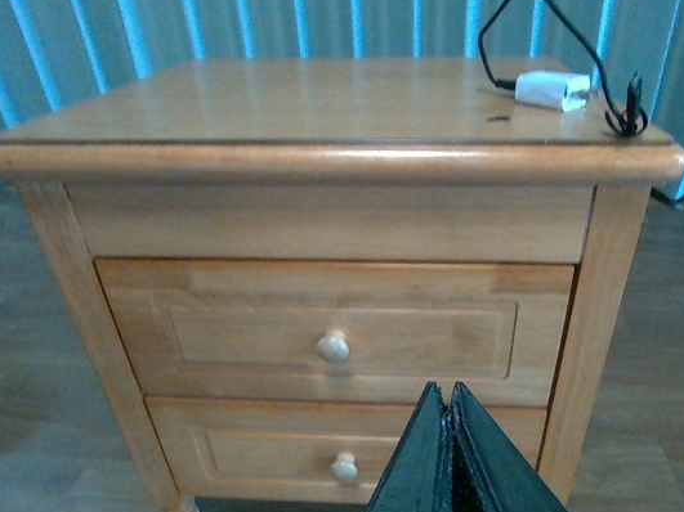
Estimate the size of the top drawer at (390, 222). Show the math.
True size ≈ 36.6 cm
Edge pixels: (78, 219), (585, 225)
Size in the image = √((585 − 78)² + (225 − 219)²) = 507 px
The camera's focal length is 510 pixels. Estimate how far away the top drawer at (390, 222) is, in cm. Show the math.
Depth = focal length × true size / size in the image = 510 × 36.6 / 507 = 36.8 cm
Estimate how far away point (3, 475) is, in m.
0.715
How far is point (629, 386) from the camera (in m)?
0.834
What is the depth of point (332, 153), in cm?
32.8
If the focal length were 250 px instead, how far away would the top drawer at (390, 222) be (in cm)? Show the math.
Depth = focal length × true size / size in the image = 250 × 36.6 / 507 = 18.0 cm
